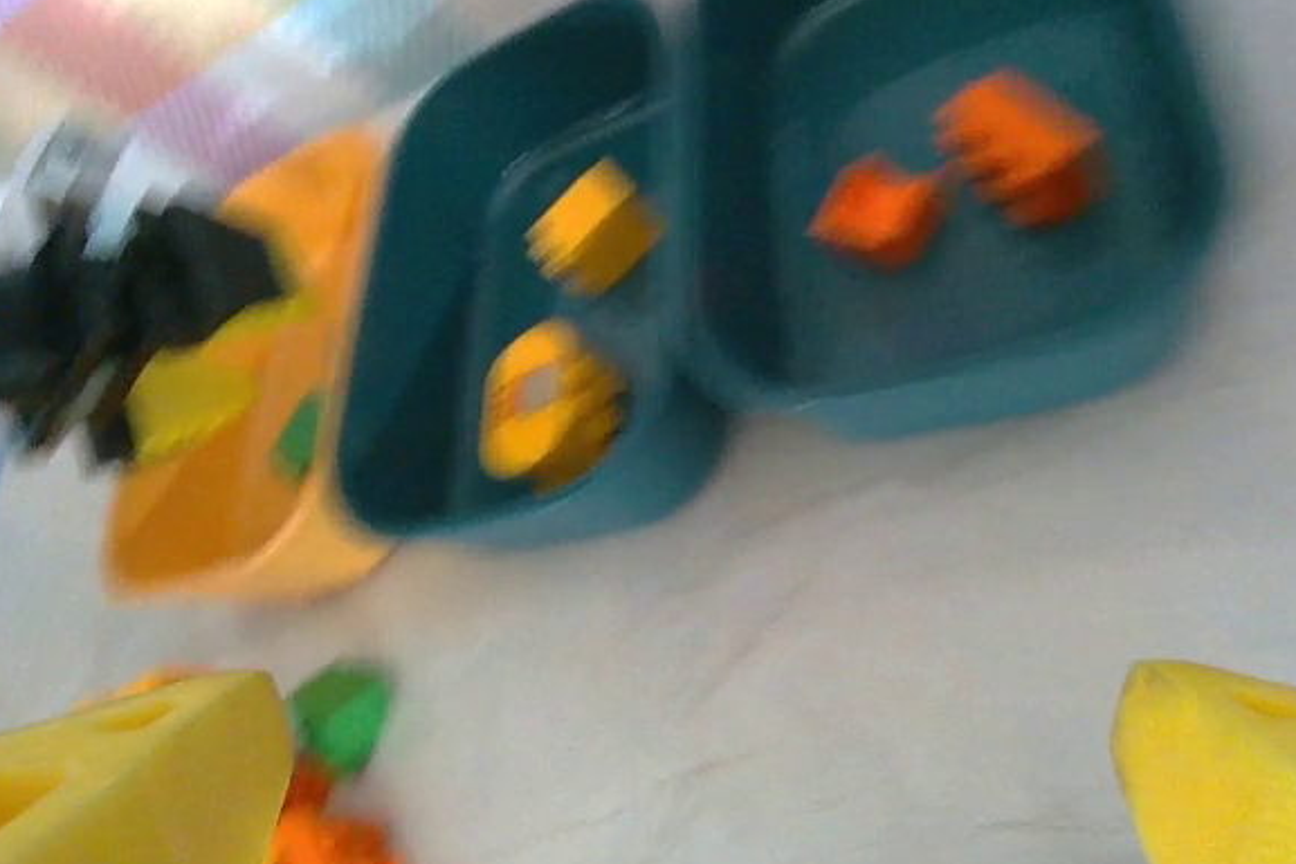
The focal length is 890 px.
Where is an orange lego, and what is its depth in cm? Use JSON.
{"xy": [1036, 153], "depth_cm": 28.0}
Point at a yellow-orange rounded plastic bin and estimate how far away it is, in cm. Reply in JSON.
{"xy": [207, 521], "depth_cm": 46.8}
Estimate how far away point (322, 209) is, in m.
0.516
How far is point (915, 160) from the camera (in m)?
0.344
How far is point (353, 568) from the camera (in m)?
0.400
